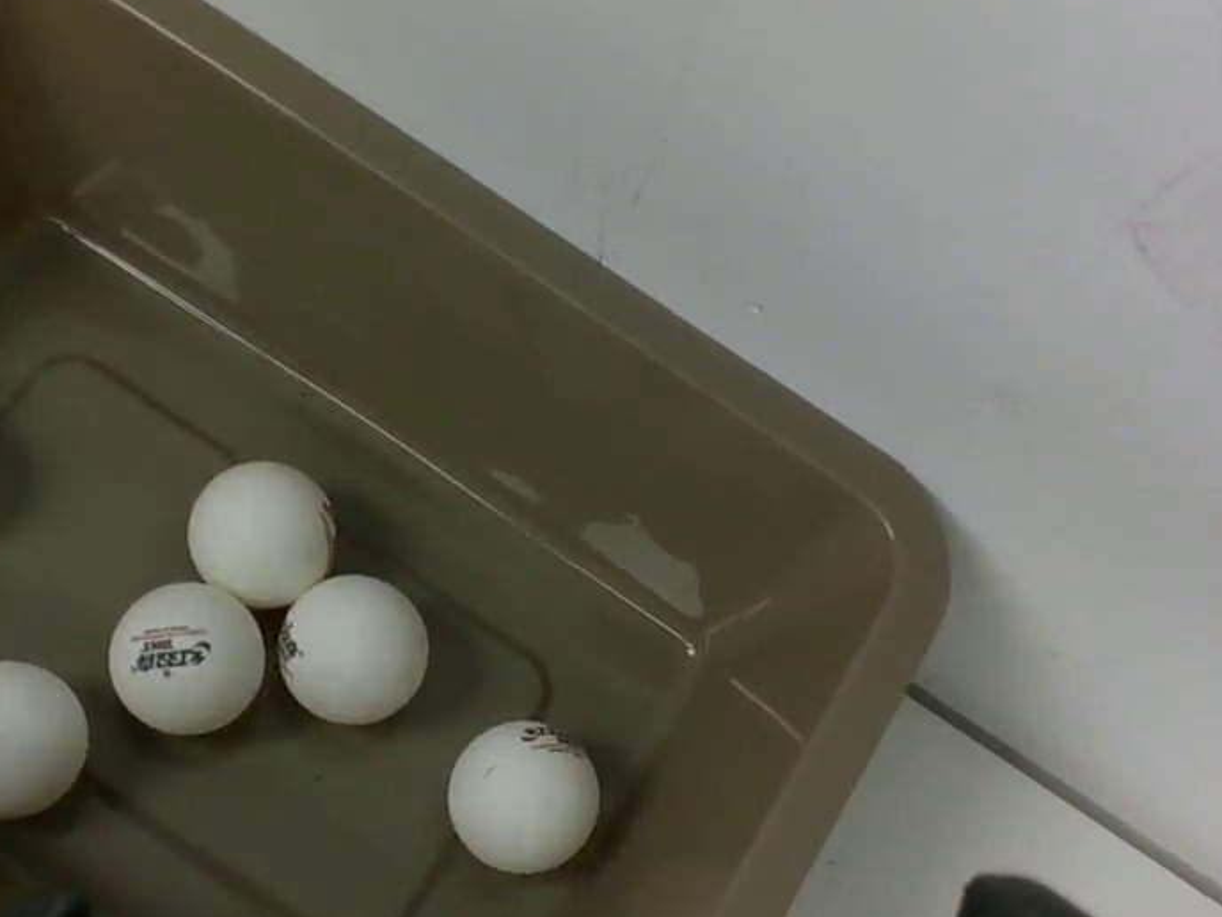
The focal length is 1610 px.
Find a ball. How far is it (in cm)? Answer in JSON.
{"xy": [349, 649], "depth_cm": 38.8}
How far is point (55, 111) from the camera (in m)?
0.421
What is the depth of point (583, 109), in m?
0.348
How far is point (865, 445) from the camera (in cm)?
36.6
